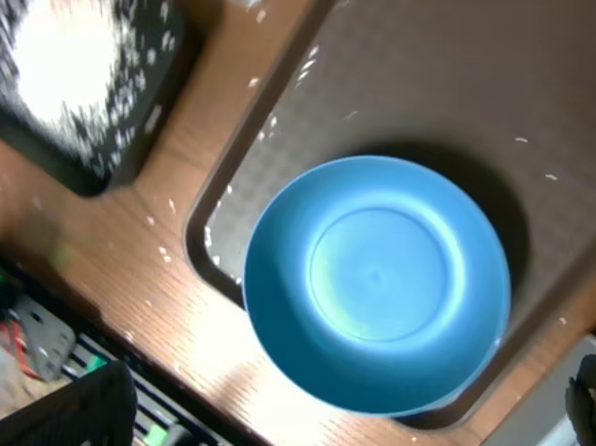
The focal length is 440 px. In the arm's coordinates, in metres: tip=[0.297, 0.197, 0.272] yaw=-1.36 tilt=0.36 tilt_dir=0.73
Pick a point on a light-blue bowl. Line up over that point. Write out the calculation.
Light-blue bowl: pixel (378, 277)
Where the gripper would land: (408, 238)
Offset right in the picture ≈ -0.025 m
Offset up in the picture ≈ -0.035 m
Picture right, in the arm's axes = (cos(yaw), sin(yaw)) = (cos(-1.36), sin(-1.36)) = (0.209, -0.978)
Picture up, in the arm's axes = (-sin(yaw), cos(yaw)) = (0.978, 0.209)
Move = offset right × picture right + offset up × picture up = -0.025 × (0.209, -0.978) + (-0.035) × (0.978, 0.209) = (-0.039, 0.017) m
Goal = tip + move = (0.297, 0.197) + (-0.039, 0.017) = (0.258, 0.214) m
Distance to move = √((-0.039)² + 0.017²) = 0.043 m
Already lined up (within 0.02 m)? 0.043 ≥ 0.02, so no
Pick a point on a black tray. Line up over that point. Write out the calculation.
Black tray: pixel (550, 94)
Where the gripper would land: (408, 238)
Offset right in the picture ≈ 0.104 m
Offset up in the picture ≈ 0.114 m
Picture right, in the arm's axes = (cos(yaw), sin(yaw)) = (cos(-1.36), sin(-1.36)) = (0.209, -0.978)
Picture up, in the arm's axes = (-sin(yaw), cos(yaw)) = (0.978, 0.209)
Move = offset right × picture right + offset up × picture up = 0.104 × (0.209, -0.978) + 0.114 × (0.978, 0.209) = (0.133, -0.078) m
Goal = tip + move = (0.297, 0.197) + (0.133, -0.078) = (0.430, 0.119) m
Distance to move = √(0.133² + (-0.078)²) = 0.154 m
Already lined up (within 0.02 m)? 0.154 ≥ 0.02, so no
